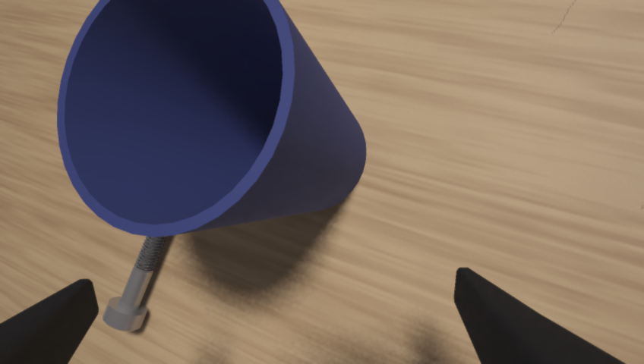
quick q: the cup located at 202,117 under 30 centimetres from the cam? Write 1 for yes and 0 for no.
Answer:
1
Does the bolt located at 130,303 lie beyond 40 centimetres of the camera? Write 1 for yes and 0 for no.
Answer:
0
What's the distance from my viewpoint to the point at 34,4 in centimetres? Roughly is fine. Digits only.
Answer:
29
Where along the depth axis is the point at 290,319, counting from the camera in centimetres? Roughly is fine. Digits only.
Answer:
20
